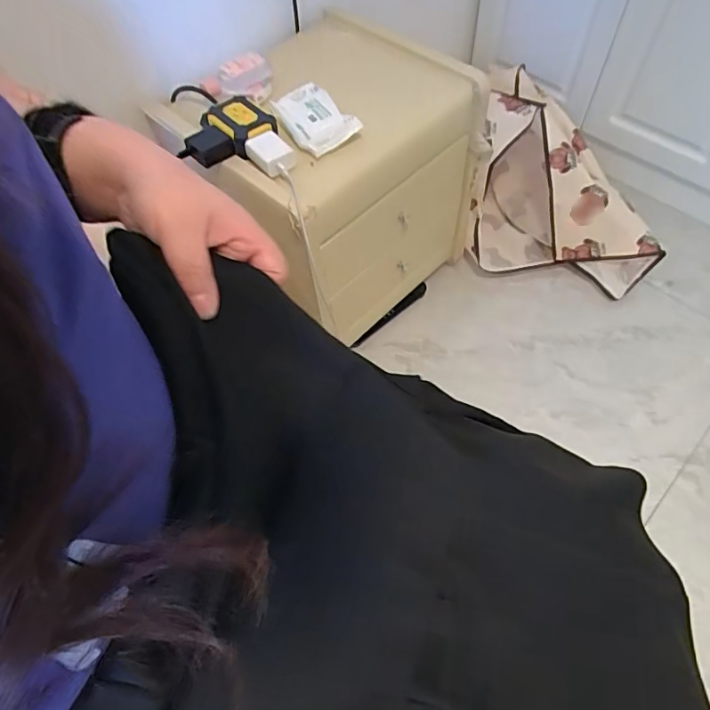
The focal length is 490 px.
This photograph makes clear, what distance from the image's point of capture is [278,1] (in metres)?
1.010

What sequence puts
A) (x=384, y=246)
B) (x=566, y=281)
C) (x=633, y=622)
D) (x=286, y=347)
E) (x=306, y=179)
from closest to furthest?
(x=286, y=347) < (x=633, y=622) < (x=306, y=179) < (x=384, y=246) < (x=566, y=281)

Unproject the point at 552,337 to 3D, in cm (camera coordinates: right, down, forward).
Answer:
(47.8, -4.2, 117.7)

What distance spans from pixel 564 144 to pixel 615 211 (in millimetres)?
194

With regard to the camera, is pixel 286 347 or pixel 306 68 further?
pixel 306 68

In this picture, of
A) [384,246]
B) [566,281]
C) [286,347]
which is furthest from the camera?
[566,281]

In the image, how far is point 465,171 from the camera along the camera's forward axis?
3.490 feet

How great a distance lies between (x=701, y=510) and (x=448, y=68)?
97.8 cm

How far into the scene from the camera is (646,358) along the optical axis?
1128mm

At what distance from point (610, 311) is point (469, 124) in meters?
0.583

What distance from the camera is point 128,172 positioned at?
0.313 meters

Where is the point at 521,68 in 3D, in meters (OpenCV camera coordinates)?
(0.470, -0.804, 1.391)

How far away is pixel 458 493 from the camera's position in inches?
13.60

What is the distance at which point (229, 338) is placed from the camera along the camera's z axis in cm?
31.1

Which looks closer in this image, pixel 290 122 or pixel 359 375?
pixel 359 375

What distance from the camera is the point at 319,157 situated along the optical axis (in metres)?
0.792

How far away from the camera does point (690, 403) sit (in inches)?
41.63

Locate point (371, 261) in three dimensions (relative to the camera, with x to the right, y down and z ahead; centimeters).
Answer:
(3.3, -18.5, 97.9)

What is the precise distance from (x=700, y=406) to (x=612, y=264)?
0.386 meters

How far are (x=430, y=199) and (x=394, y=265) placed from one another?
6.09 inches

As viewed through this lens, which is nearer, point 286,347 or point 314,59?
point 286,347

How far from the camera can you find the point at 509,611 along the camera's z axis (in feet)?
1.089

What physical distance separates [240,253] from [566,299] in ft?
3.572
